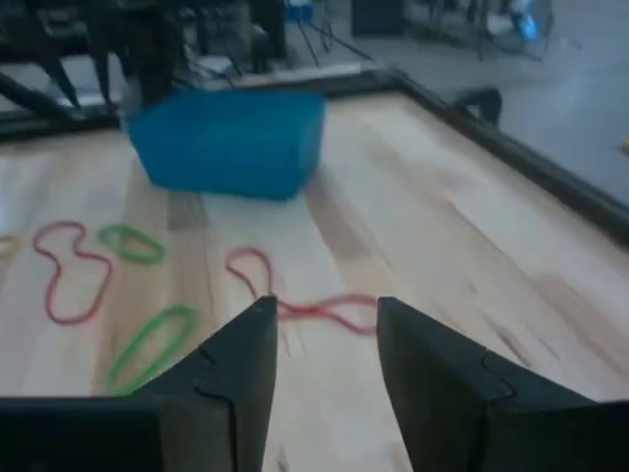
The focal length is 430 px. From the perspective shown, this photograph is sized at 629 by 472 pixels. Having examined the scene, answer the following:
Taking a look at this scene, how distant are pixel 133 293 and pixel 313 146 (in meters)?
0.225

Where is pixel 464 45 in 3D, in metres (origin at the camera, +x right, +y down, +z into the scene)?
(1.493, -1.908, 4.339)

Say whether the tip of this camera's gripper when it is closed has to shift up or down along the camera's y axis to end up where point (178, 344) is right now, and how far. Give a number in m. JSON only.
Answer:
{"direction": "down", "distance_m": 0.052}

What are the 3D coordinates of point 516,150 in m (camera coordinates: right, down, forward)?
(0.216, -0.092, 0.468)

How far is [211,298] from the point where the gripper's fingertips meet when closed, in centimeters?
21.6

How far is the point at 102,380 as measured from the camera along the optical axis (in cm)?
25.0

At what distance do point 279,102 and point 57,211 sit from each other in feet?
0.863

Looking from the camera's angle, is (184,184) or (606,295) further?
(184,184)

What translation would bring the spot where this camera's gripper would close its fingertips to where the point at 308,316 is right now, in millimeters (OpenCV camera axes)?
(-9, 36, 183)

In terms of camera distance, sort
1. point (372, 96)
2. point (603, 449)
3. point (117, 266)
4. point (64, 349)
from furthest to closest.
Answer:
point (372, 96) > point (117, 266) > point (64, 349) > point (603, 449)

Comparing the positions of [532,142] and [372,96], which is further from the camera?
[532,142]

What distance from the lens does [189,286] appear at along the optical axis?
0.319 m

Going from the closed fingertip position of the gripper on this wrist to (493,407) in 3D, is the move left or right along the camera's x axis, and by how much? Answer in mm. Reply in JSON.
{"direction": "right", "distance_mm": 20}

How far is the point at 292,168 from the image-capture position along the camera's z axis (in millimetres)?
397

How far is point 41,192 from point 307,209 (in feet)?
0.972

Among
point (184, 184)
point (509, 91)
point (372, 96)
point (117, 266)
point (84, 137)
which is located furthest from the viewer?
point (509, 91)

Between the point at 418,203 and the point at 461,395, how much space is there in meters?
0.357

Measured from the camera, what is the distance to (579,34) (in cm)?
429.2

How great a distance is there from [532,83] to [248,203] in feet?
12.173

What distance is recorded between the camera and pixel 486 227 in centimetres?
37.6

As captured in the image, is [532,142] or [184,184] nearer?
[184,184]

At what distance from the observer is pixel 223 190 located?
42.2cm

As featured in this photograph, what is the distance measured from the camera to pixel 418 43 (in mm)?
4516

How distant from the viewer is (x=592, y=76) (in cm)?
352.7

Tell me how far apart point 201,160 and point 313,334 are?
0.210 m

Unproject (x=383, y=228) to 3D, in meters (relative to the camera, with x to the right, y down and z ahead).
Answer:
(0.059, -0.006, 0.377)

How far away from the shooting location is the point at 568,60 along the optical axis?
3793 mm
